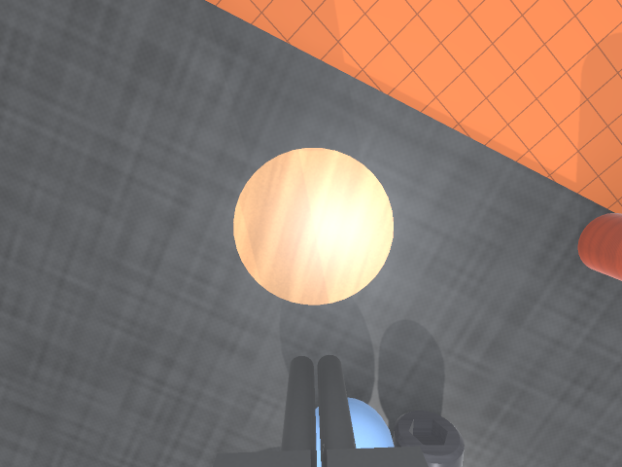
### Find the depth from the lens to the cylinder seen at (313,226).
Estimated at 10.1 cm.

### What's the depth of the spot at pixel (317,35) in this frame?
That's 14.2 cm.

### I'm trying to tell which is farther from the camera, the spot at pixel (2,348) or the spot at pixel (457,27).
The spot at pixel (2,348) lies farther out.

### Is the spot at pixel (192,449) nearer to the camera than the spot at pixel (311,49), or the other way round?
The spot at pixel (311,49), by the look of it.

